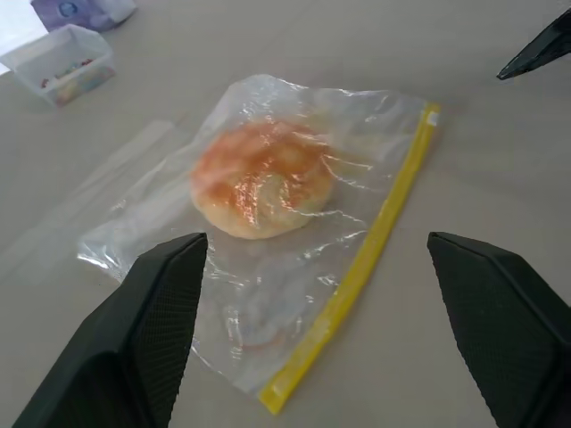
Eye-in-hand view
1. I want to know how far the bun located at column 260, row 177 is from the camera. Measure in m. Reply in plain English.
The camera is 0.208 meters from the bun located at column 260, row 177.
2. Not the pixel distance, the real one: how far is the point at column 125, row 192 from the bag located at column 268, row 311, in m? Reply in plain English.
The distance is about 0.150 meters.
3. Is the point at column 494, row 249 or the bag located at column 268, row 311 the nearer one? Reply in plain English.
That would be the point at column 494, row 249.
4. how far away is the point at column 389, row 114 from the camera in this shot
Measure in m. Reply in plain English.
The point at column 389, row 114 sits about 0.239 meters away.
